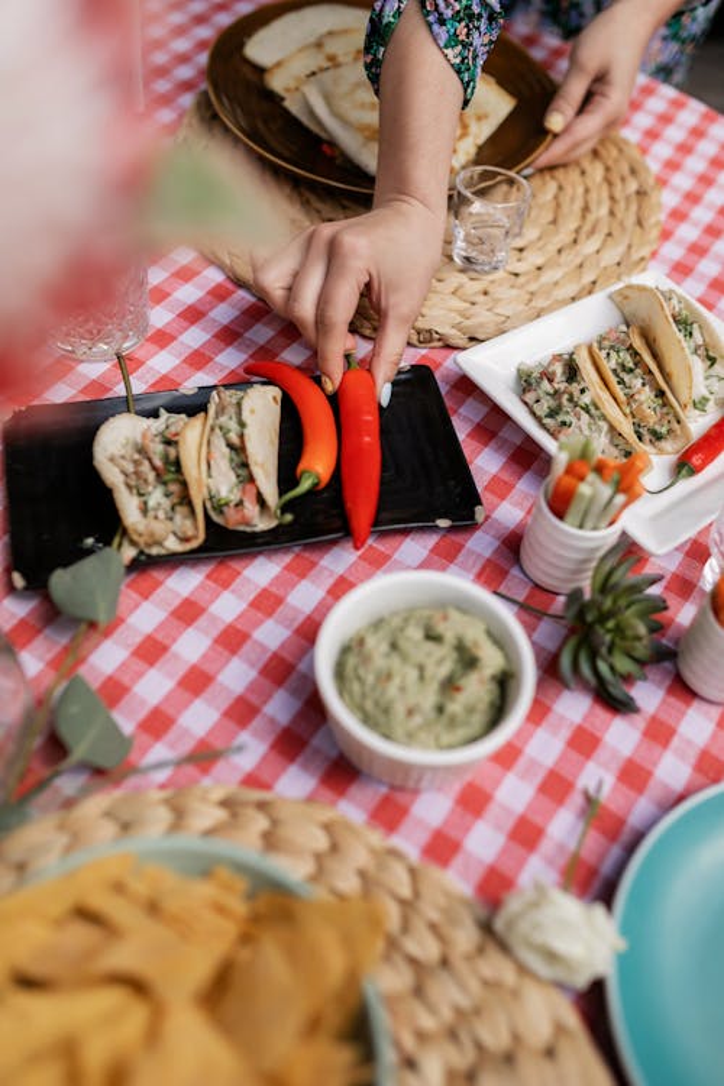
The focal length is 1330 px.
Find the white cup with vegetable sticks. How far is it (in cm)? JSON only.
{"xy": [578, 514], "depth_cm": 77.5}
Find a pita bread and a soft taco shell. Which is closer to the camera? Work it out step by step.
Pita bread: pixel (362, 115), depth ≈ 104.6 cm
Soft taco shell: pixel (136, 465), depth ≈ 82.3 cm
Depths: 82.3 < 104.6
Closer: soft taco shell
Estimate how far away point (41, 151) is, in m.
0.443
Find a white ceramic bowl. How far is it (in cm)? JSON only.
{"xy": [407, 598], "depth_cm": 75.3}
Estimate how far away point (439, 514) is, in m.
0.849
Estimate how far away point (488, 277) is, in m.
1.000
